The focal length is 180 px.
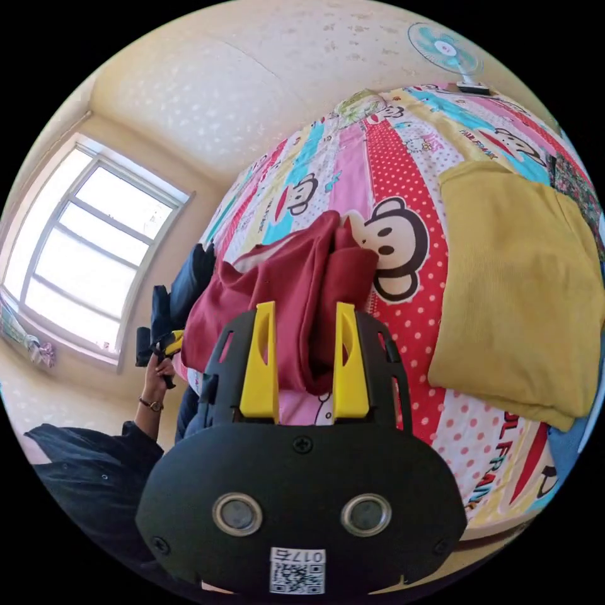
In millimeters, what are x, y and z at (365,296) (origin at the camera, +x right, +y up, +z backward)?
(84, 16, -228)

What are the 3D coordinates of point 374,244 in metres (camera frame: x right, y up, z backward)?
(0.116, 0.105, -0.264)

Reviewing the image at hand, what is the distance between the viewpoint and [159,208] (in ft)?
4.608

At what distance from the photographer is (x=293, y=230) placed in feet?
1.398

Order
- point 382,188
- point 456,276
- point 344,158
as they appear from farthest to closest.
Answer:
1. point 344,158
2. point 382,188
3. point 456,276

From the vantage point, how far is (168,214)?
4.926ft

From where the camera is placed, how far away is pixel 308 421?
215 mm

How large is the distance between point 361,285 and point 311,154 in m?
0.719

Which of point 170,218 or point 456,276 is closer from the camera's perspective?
point 456,276

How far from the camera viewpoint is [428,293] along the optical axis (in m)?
0.189

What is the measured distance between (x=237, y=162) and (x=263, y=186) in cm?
108.3

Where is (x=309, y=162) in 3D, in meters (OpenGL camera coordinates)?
(0.022, 0.573, -0.553)

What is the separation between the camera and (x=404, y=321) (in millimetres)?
197

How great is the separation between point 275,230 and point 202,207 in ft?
5.474

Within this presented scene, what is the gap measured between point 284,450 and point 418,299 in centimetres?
22.0

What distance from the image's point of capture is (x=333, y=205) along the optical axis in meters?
0.370

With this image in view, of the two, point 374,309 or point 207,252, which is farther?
point 207,252

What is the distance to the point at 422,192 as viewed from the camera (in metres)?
0.231

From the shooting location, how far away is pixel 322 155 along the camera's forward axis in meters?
0.518

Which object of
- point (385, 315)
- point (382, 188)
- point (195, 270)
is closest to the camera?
point (385, 315)

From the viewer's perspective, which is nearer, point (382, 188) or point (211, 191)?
point (382, 188)

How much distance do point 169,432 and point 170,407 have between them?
0.339m

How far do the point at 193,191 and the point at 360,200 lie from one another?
1988 mm
